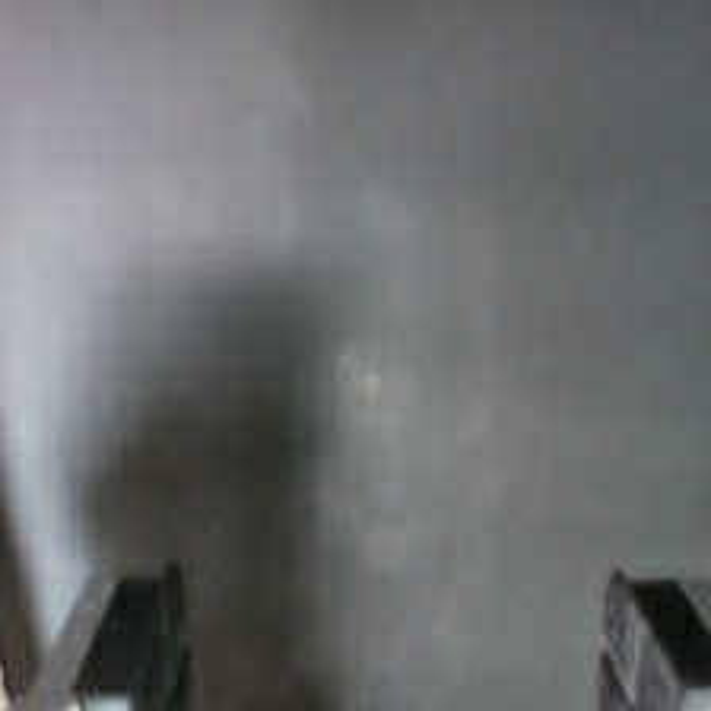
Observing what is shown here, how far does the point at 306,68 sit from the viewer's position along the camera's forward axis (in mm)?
116

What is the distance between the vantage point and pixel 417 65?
0.12m

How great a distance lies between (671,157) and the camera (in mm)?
137

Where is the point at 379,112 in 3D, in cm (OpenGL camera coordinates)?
(0.5, 3.2, -12.1)

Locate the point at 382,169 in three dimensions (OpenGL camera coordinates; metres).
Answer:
(0.005, 0.025, -0.126)

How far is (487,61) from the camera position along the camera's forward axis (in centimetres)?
12.1

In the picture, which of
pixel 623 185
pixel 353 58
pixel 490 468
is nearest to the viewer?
pixel 353 58

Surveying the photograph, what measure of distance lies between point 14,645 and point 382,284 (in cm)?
12.9

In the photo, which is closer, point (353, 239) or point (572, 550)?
point (353, 239)

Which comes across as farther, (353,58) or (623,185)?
(623,185)

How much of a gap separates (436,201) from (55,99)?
8.9 cm

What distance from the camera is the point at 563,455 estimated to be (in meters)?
0.16

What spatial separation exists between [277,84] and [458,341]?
64 mm

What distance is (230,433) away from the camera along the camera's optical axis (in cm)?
14.2

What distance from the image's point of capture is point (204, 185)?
120 millimetres

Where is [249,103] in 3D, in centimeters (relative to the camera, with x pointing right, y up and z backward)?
(-2.6, 3.2, -11.6)

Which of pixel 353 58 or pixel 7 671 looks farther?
pixel 7 671

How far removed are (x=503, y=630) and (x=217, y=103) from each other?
0.467 feet

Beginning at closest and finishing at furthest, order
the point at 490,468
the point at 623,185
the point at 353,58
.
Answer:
the point at 353,58 < the point at 623,185 < the point at 490,468

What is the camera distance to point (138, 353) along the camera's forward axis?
131mm

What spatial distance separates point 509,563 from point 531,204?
7.6 cm

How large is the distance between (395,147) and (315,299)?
31 millimetres

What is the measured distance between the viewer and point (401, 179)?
12.7 centimetres
